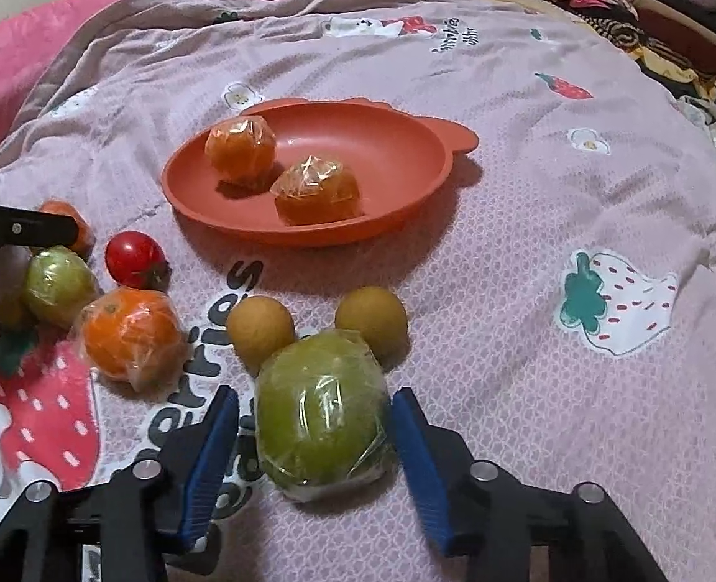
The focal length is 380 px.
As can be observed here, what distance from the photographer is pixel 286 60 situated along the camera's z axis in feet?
0.981

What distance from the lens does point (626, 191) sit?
19.4 cm

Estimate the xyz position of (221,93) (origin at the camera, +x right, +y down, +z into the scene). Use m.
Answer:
(-0.110, -0.168, 0.275)

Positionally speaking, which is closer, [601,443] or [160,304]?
[601,443]

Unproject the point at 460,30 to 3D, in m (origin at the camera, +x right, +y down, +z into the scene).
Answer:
(0.161, -0.380, 0.450)

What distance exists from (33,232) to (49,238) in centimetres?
1.1

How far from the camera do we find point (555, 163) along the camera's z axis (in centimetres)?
20.4

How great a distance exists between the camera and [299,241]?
14.2cm

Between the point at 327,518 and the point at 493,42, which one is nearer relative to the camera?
the point at 327,518

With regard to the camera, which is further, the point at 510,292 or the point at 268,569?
the point at 510,292

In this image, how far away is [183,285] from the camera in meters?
0.163

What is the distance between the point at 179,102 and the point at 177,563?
1.066 ft

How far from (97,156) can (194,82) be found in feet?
0.402

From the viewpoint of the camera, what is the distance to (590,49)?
48.0 centimetres

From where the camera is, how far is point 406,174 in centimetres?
19.0

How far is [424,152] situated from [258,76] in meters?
0.184

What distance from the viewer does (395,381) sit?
0.425ft
